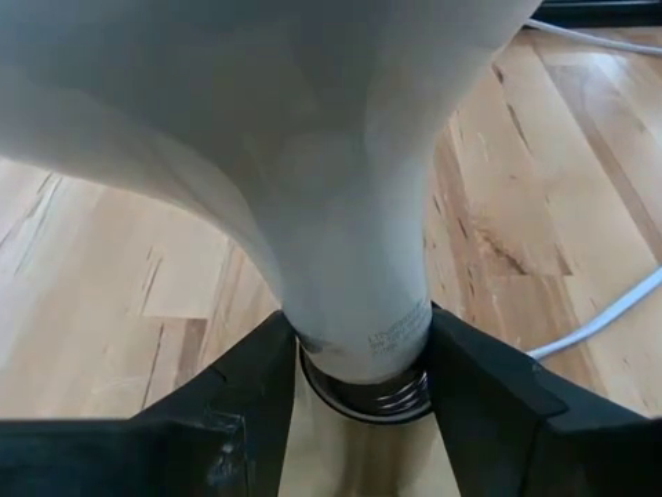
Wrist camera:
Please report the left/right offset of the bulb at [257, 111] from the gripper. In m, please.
left by 0.019 m

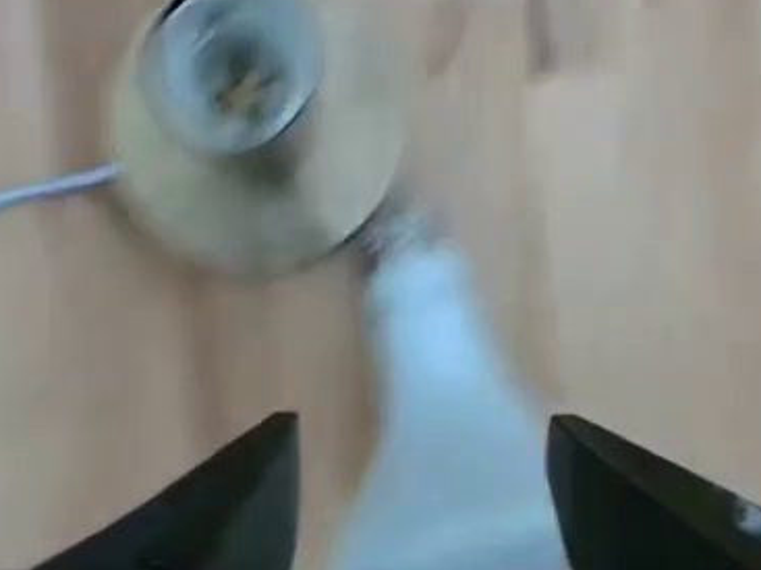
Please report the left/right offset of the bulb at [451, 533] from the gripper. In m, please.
right by 0.022 m

